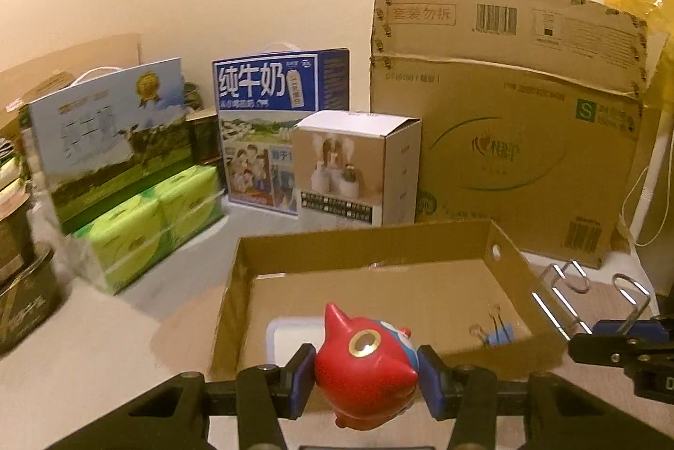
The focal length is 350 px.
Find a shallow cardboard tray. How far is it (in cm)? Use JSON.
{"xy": [511, 255], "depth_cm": 41.4}
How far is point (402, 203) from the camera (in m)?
0.483
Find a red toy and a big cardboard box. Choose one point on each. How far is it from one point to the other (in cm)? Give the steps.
Red toy: at (365, 369), depth: about 12.5 cm
Big cardboard box: at (508, 122), depth: about 42.3 cm
Difference in the image plane: about 30.2 cm
Depth difference = 42.3 - 12.5 = 29.8 cm
Total distance = sqrt(difference in the image plane^2 + depth difference^2) = sqrt(30.2^2 + 29.8^2) = 42.4 cm
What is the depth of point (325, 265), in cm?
45.6
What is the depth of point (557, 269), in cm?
47.1
